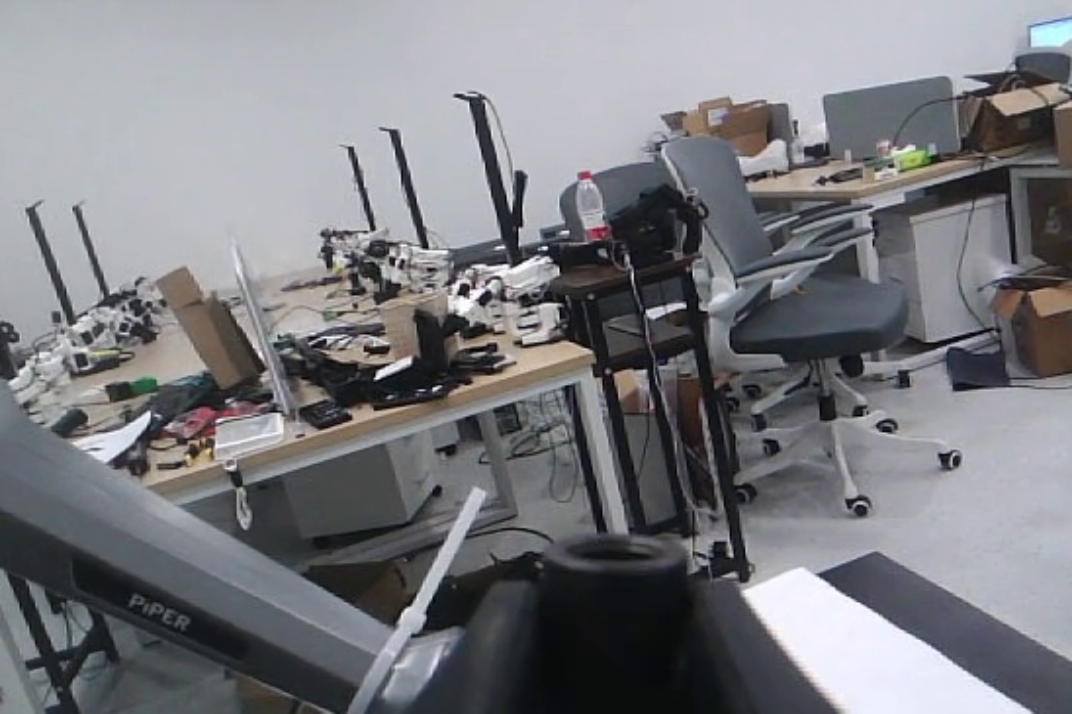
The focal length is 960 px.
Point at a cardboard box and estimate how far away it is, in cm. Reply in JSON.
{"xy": [1053, 323], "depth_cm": 327.9}
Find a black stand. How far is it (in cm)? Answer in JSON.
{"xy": [57, 662], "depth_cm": 250.0}
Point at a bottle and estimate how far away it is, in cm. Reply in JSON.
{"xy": [589, 200], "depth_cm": 240.2}
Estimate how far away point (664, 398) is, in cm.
259.4
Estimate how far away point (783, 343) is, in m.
2.67
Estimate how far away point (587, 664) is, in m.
0.11
